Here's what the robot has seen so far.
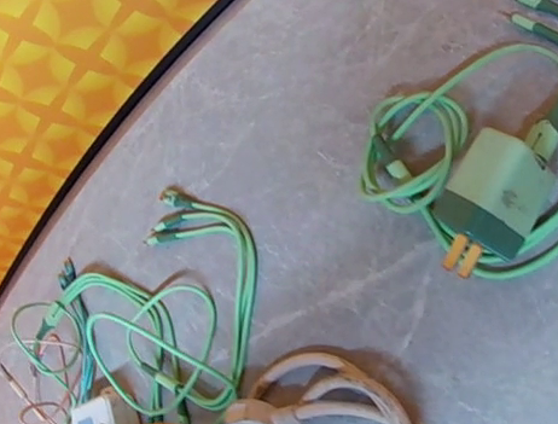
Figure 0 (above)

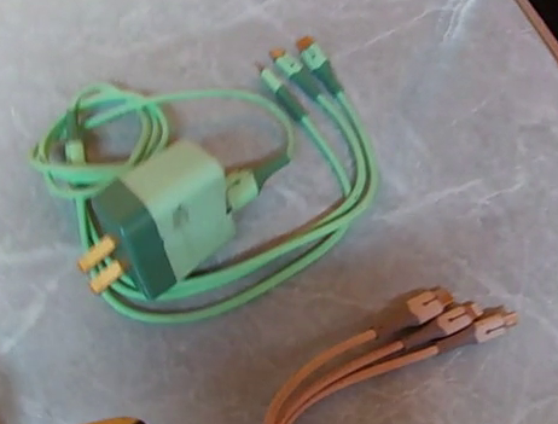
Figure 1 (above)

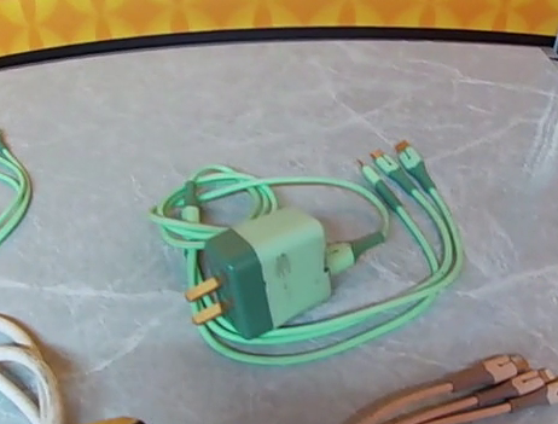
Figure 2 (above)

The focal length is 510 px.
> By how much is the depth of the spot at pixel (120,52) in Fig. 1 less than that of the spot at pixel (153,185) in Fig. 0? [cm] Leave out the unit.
15.7
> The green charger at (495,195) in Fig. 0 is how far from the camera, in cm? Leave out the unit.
18.5
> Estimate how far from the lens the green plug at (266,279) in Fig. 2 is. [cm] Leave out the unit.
19.4
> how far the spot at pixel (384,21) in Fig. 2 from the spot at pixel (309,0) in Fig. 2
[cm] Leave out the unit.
7.2
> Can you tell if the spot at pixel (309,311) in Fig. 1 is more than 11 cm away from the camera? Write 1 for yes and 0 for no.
1
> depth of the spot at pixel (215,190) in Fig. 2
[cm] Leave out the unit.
27.6
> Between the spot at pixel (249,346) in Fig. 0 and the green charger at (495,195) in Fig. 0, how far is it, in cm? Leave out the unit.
18.8
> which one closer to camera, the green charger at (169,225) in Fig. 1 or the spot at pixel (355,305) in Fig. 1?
green charger at (169,225) in Fig. 1
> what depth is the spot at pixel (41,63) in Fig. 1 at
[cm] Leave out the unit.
24.6
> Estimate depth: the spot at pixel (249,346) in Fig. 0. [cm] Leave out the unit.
31.4
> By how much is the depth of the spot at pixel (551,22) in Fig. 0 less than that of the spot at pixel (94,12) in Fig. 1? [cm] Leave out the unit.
4.7
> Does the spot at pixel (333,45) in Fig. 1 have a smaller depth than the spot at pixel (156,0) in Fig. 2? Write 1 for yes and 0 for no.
1
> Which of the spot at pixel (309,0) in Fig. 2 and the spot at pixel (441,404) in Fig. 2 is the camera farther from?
spot at pixel (309,0) in Fig. 2
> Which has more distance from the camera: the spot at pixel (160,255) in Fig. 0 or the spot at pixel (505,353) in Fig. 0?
spot at pixel (160,255) in Fig. 0
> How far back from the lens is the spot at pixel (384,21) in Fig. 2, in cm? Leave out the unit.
43.2
